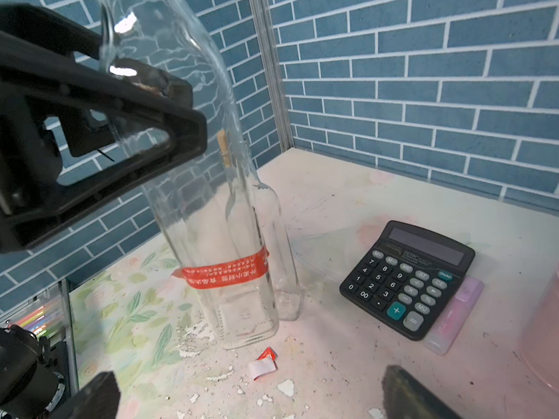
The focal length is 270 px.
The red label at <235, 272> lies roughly 3.3 inches from the fingertips.
